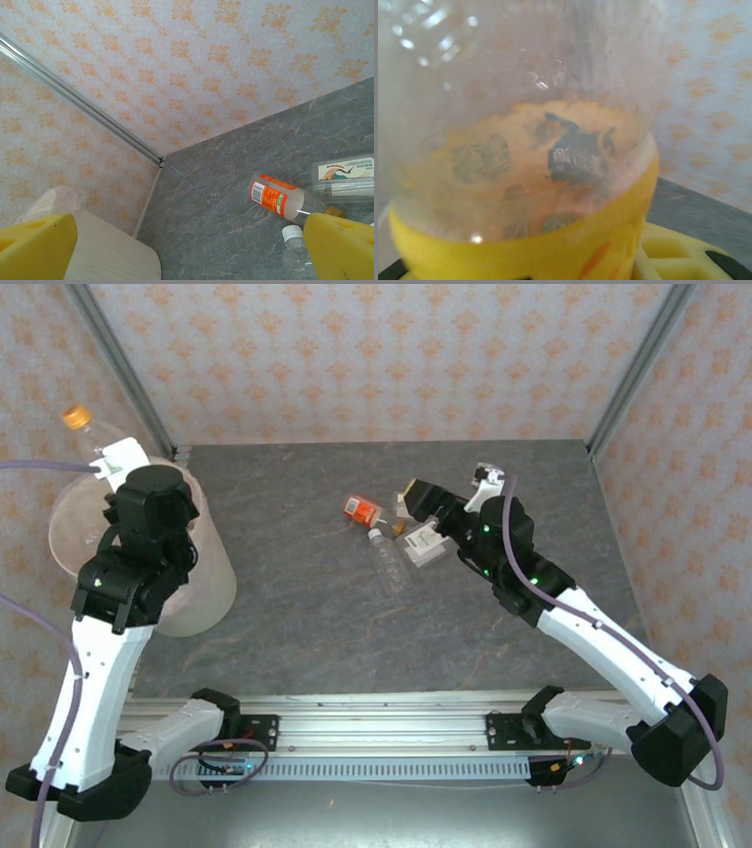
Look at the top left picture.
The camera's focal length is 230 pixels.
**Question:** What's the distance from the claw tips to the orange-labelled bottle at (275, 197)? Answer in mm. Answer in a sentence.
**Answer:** The orange-labelled bottle at (275, 197) sits 338 mm from the gripper's fingertips.

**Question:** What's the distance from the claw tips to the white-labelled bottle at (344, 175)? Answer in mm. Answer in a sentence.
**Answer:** The white-labelled bottle at (344, 175) sits 330 mm from the gripper's fingertips.

